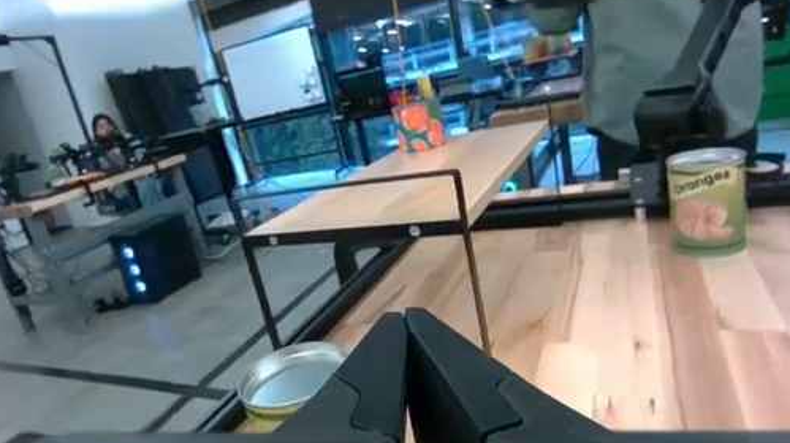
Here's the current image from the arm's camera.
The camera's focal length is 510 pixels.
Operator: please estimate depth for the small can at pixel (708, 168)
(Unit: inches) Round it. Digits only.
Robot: 20
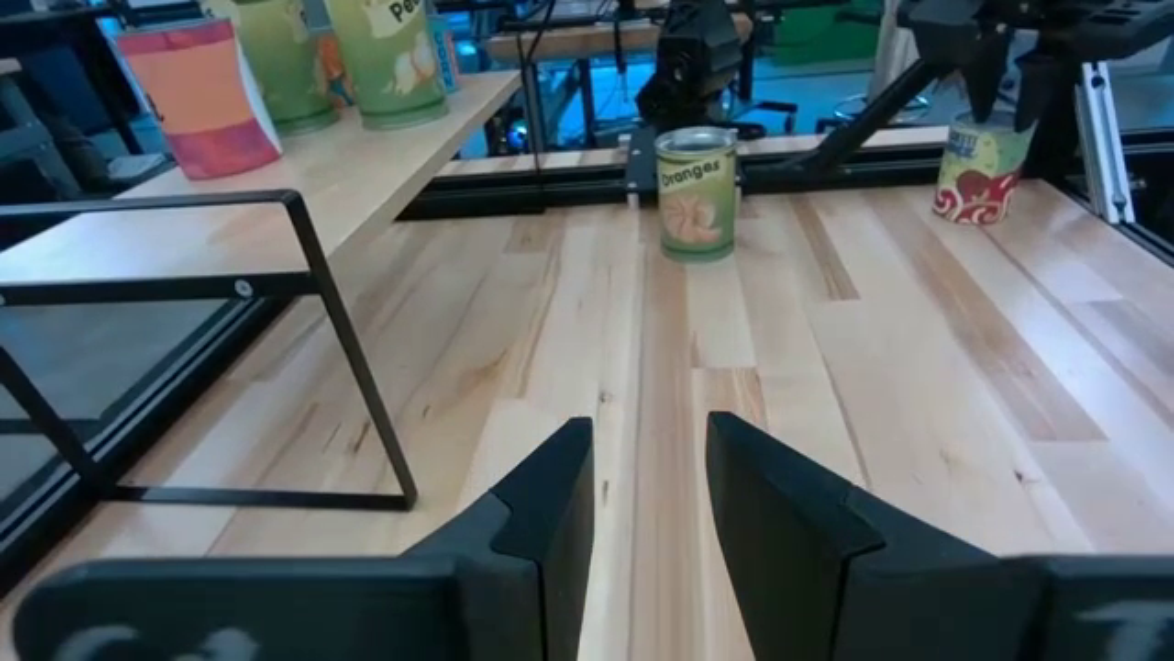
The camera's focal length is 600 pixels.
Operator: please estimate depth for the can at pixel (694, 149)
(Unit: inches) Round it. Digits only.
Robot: 19
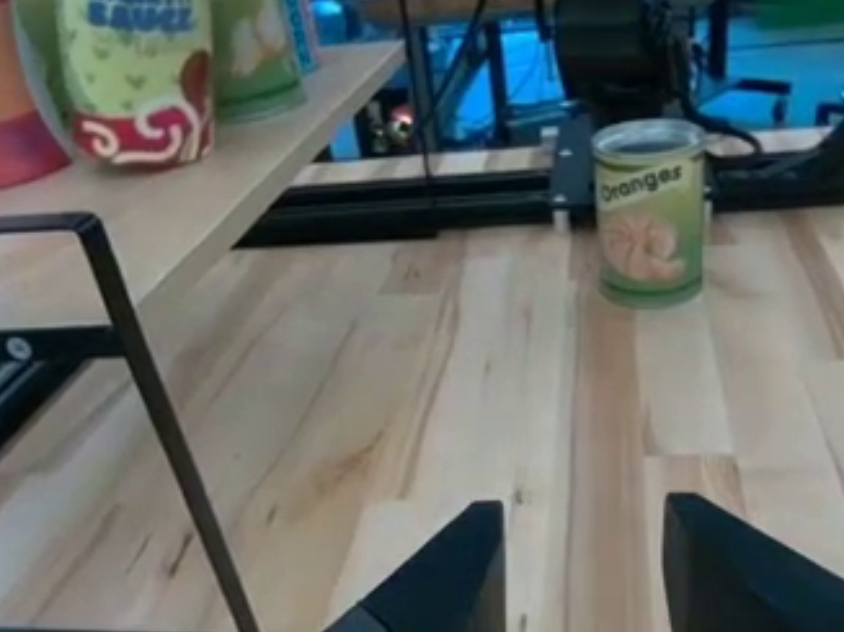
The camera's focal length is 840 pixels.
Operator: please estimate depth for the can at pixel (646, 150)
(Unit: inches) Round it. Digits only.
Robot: 19
